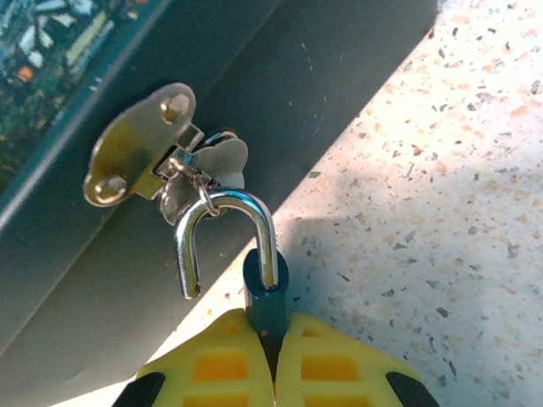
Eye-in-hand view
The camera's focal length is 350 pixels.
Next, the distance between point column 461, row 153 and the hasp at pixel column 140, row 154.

Approximately 8.5 centimetres

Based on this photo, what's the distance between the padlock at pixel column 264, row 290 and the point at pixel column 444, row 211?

Approximately 5.5 centimetres

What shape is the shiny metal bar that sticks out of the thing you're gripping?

It is a curved hook, like an upside-down U.

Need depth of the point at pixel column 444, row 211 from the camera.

Approximately 9.5 centimetres

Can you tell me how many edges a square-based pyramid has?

Eight edges

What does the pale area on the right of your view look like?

It is a pale, hard surface speckled with brown, grey and orange flecks, like terrazzo.

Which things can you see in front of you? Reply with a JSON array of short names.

["padlock", "metal hasp", "dark panel", "speckled surface", "yellow gripper fingers"]

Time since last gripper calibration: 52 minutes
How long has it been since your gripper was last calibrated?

It has been 52 minutes since the last gripper calibration.

